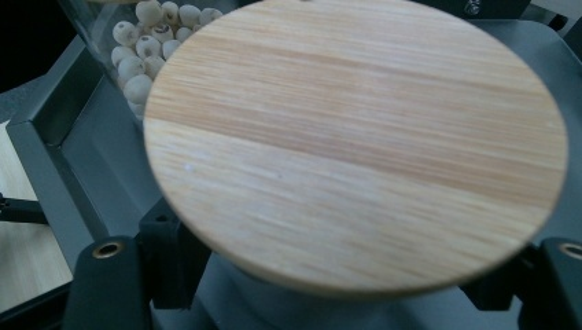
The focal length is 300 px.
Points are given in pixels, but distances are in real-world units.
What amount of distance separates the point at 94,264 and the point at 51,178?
0.275ft

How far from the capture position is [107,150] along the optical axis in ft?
0.51

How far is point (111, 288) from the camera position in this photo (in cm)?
6.5

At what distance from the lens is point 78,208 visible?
123 mm

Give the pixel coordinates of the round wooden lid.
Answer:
(357, 145)

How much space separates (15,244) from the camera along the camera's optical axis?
0.27m

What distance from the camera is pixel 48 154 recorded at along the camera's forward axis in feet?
0.45

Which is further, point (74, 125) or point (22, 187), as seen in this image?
point (22, 187)

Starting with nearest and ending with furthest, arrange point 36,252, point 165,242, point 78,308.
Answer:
point 78,308 < point 165,242 < point 36,252

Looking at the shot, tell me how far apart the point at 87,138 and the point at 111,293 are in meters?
0.13

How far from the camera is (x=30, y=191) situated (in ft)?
0.98

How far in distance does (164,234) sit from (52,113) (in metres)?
0.12

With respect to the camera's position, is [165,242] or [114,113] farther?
[114,113]

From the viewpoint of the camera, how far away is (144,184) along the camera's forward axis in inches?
5.79

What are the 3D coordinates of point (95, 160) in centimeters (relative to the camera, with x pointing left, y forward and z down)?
(10.0, 15.2, -0.2)

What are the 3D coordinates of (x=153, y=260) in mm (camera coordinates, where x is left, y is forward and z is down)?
(38, 82, 27)

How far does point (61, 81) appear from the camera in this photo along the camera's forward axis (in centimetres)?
15.9
